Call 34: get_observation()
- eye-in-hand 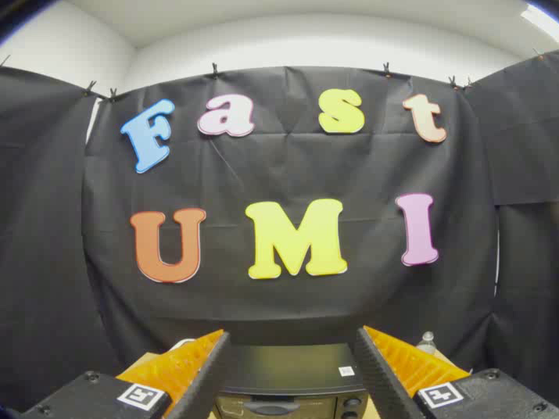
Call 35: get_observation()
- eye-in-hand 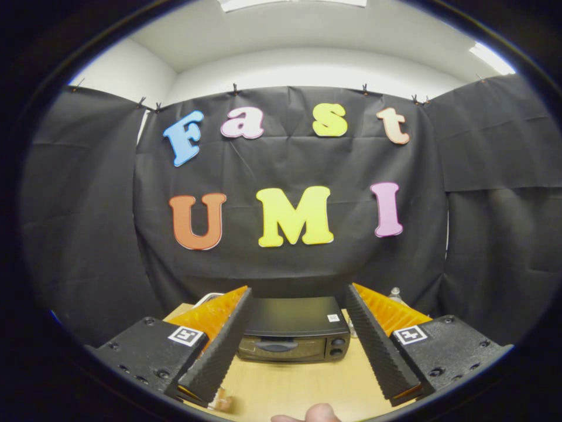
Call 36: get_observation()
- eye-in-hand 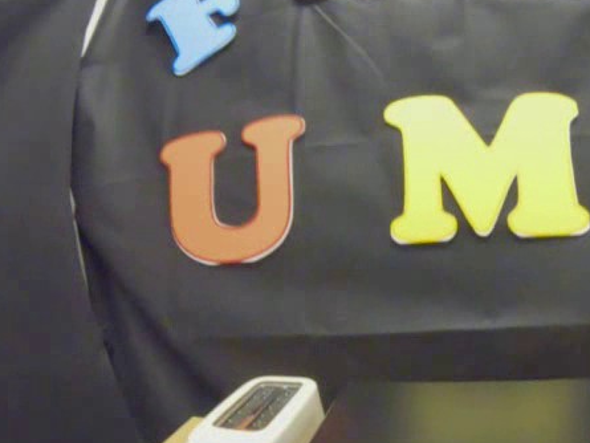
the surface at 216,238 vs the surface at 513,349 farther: The surface at 216,238
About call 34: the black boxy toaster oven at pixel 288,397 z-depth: 34.6 centimeters
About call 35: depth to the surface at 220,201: 87.1 centimeters
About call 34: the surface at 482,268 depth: 78.1 centimeters
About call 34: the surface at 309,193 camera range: 90.5 centimeters
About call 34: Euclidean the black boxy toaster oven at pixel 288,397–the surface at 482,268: 97.2 centimeters
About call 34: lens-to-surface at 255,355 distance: 52.2 centimeters
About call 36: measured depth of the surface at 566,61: 63.2 centimeters
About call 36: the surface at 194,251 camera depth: 83.6 centimeters
